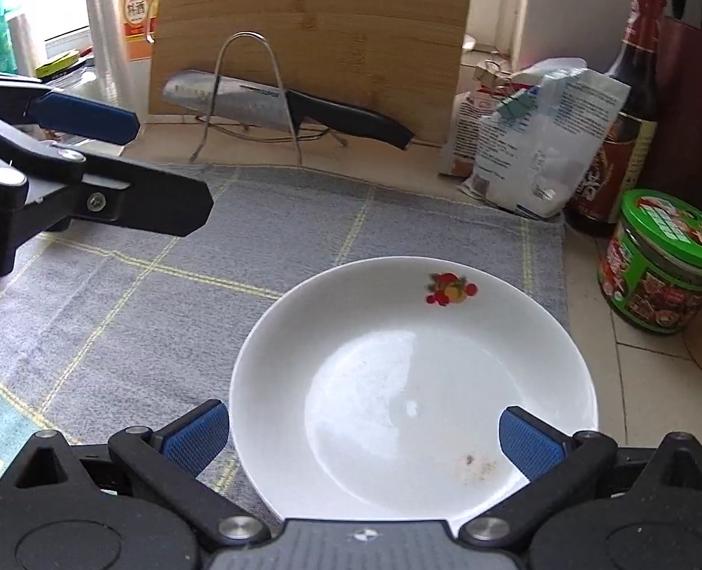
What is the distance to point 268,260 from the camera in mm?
321

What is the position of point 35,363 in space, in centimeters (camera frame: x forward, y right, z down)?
(24.3, -23.5, 5.4)

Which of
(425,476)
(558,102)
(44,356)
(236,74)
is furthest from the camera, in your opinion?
(236,74)

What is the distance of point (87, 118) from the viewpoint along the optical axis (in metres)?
0.161

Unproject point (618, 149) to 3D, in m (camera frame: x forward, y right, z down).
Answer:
(0.289, 0.223, -0.118)

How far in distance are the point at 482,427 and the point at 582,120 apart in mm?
259

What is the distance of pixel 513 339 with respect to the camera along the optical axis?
225mm

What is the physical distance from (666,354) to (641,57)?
24.2cm

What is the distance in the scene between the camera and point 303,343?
0.751 feet

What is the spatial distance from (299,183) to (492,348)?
254 millimetres

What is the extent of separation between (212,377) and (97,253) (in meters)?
0.190

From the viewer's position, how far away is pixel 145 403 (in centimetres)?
22.7

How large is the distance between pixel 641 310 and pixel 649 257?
44 mm

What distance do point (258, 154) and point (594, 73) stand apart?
0.351 meters

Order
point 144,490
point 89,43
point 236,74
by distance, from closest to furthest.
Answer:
1. point 144,490
2. point 236,74
3. point 89,43

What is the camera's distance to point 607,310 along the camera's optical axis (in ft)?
0.939

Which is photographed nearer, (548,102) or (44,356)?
(44,356)

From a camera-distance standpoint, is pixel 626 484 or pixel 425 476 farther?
pixel 425 476

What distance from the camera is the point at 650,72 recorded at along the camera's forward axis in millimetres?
248

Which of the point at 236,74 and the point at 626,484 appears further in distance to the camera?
the point at 236,74

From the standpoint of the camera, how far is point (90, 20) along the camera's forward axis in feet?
1.237

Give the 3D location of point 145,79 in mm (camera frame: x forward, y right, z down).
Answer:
(502, -297, -300)

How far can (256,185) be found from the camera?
0.401 m
